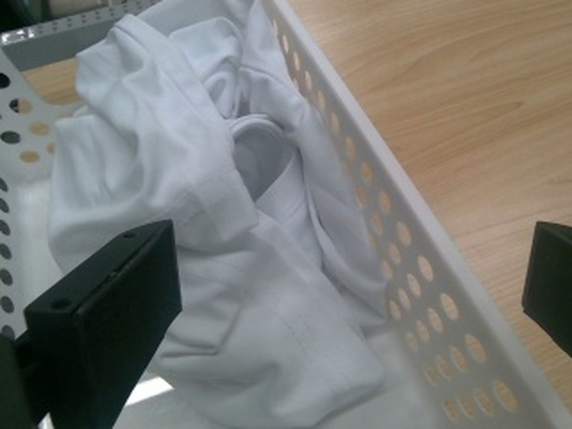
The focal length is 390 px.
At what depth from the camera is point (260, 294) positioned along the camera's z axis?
15.3cm

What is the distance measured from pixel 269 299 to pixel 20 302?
0.12 m

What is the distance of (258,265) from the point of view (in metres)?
0.15

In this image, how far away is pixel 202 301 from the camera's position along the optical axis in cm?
13.9

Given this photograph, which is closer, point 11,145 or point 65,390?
point 65,390

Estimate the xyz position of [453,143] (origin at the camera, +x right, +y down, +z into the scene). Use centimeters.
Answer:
(10.1, -4.3, 22.6)

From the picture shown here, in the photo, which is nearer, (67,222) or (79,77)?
(67,222)

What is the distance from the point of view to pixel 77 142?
0.16 meters

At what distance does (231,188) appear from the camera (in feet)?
0.44

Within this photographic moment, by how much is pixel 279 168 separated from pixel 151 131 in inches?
2.50

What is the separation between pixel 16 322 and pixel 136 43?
132 millimetres

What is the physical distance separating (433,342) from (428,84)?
0.593 feet

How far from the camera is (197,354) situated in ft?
0.46

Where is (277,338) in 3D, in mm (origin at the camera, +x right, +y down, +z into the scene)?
(-3, 47, 148)

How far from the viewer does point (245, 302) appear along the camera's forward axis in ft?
0.49

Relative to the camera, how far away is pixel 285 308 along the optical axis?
0.15 metres

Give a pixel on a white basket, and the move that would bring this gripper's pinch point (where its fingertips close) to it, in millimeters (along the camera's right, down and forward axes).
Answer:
[401,260], offset (24, 9, 28)

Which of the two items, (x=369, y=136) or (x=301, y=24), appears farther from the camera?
(x=301, y=24)
